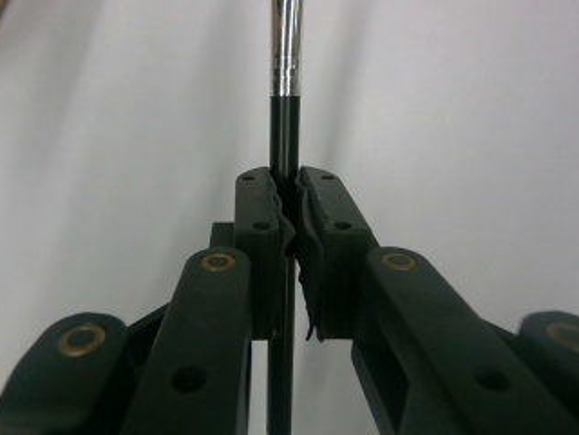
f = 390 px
Input: Which of the thin pen at x=284, y=109 and point x=447, y=69 is the camera farther from?
Output: point x=447, y=69
Input: Report the point-to-point distance between point x=107, y=140 and the thin pen at x=284, y=109. Measure in millimetres.
Output: 75
Input: Looking at this photo, what's the depth of point x=478, y=261 (millimetres)?
Output: 150
Input: what depth is point x=444, y=194 at
Measure in millimetres.
Output: 150
Input: Distance of point x=107, y=140 from camera < 200 mm? Yes or no?
Output: Yes
Input: Work out how far point x=398, y=104 is from the camera's viewpoint. Measure in millimetres.
Output: 148
Input: Checking: how far is point x=94, y=185 from my camera right now (millimetres)?
Output: 139
